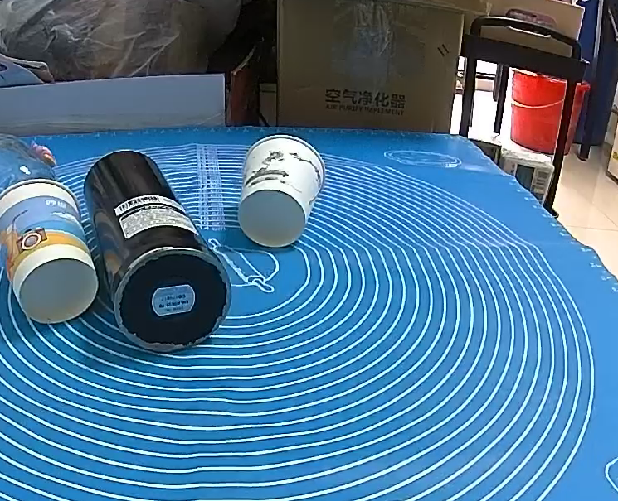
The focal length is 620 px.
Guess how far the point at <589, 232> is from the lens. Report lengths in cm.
182.3
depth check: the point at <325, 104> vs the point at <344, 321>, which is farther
point at <325, 104>
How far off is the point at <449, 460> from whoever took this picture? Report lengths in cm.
29.6
